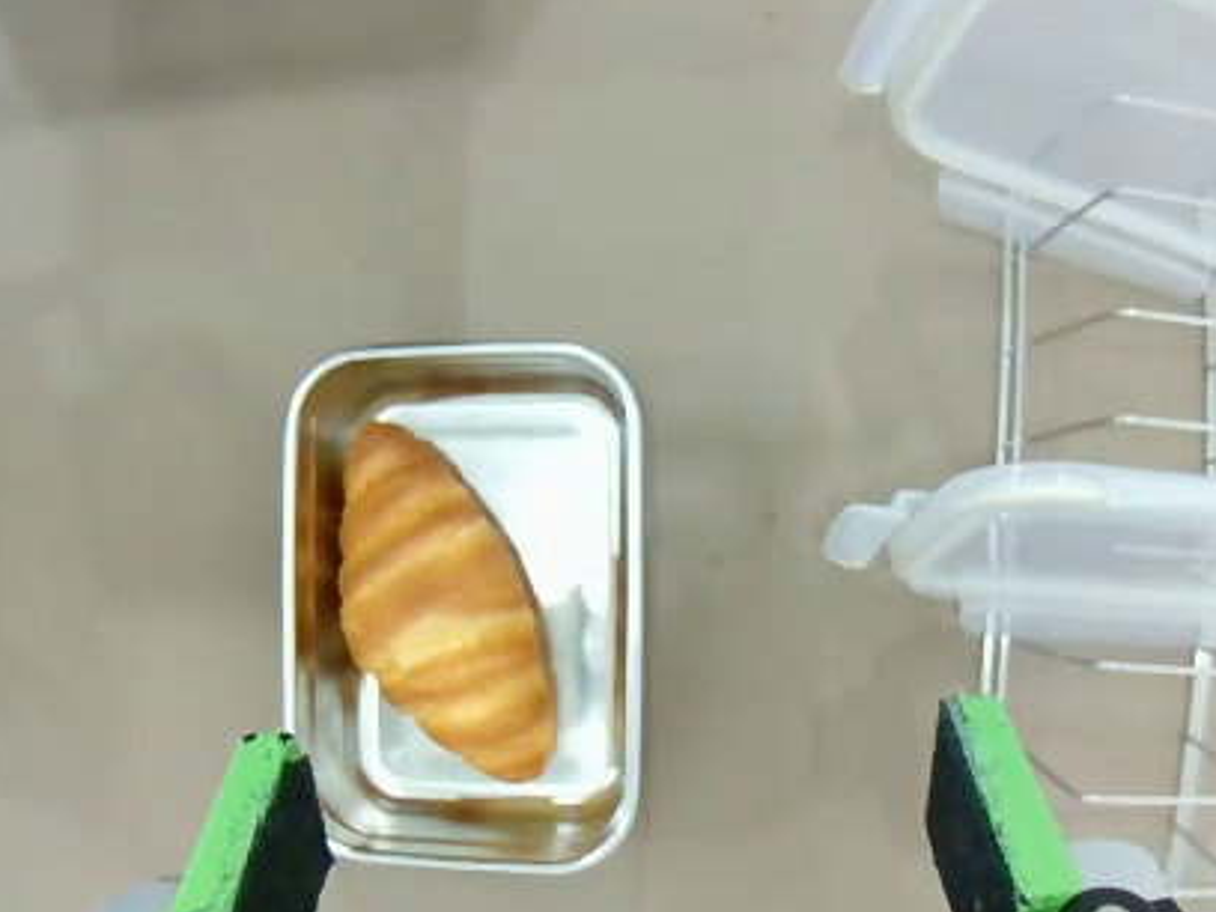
<question>Is the bread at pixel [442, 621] wider than 3.2 cm in width? Answer in JSON.</question>
<answer>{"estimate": true}</answer>
<question>Horizontally in the photo, is the path from the lid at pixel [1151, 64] to the bread to the right or to the left? Answer in JSON.</question>
<answer>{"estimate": "left"}</answer>
<question>To land on the lid, should the bread move up or down on screen? Answer in JSON.</question>
<answer>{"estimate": "up"}</answer>
